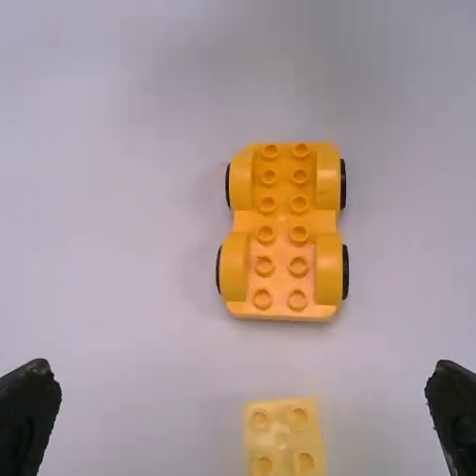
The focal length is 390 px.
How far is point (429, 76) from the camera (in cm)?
23.4
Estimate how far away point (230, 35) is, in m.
0.278
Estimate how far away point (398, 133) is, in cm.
22.3
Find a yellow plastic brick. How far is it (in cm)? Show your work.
Pixel: (284, 445)
Edge pixels: (244, 441), (320, 436)
Span in the image = √((320 − 244)² + (441 − 436)²) = 76 px
Real span ≈ 3.1 cm
Depth = focal length × real span / span in the image = 390 × 3.1 / 76 = 15.9 cm
